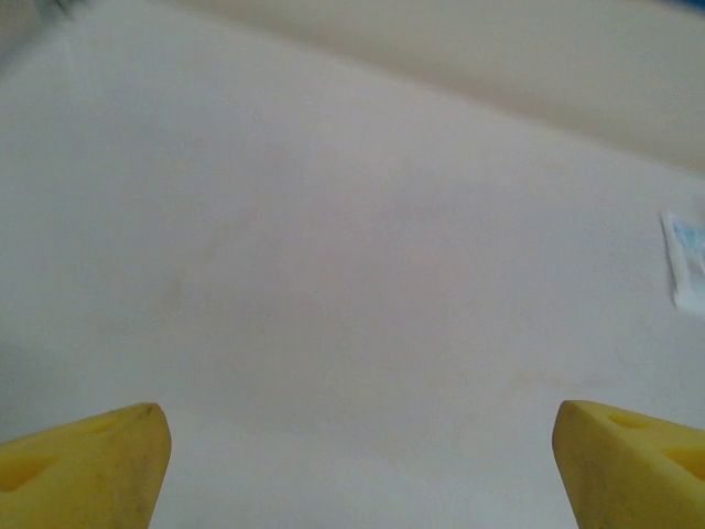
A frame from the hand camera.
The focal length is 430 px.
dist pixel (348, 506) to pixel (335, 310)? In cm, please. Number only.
10.9
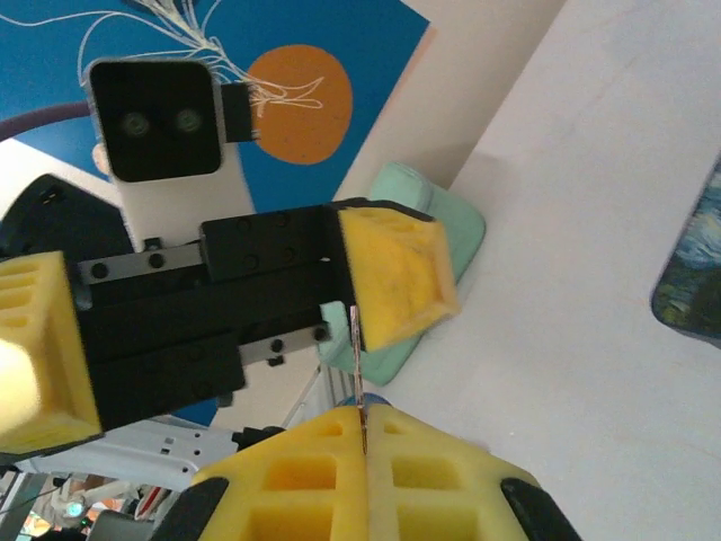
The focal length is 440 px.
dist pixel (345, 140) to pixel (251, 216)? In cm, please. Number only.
50.8
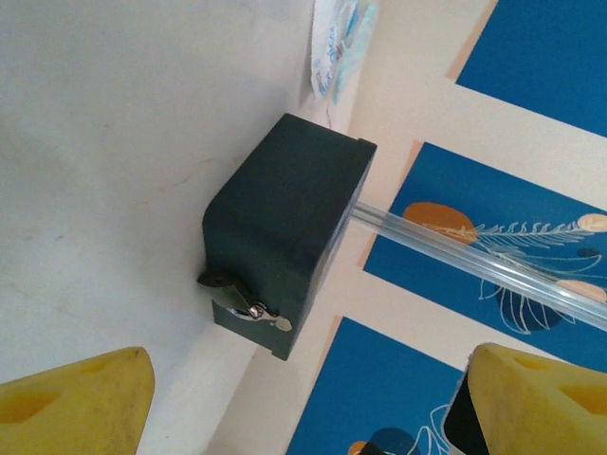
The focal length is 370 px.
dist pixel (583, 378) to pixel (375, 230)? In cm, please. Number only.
79.9
